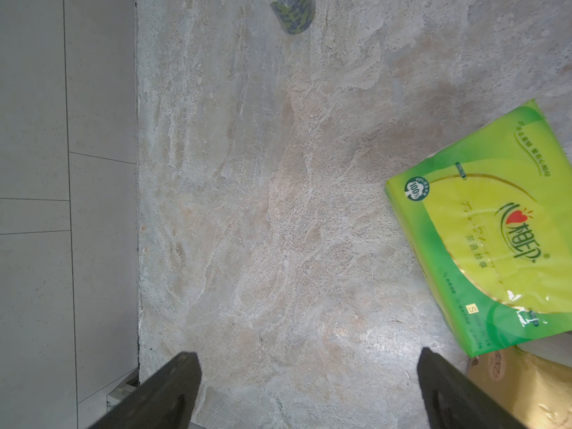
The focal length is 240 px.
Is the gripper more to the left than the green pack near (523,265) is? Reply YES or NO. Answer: YES
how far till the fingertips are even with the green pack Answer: Roughly 0.057 meters ahead of the tips.
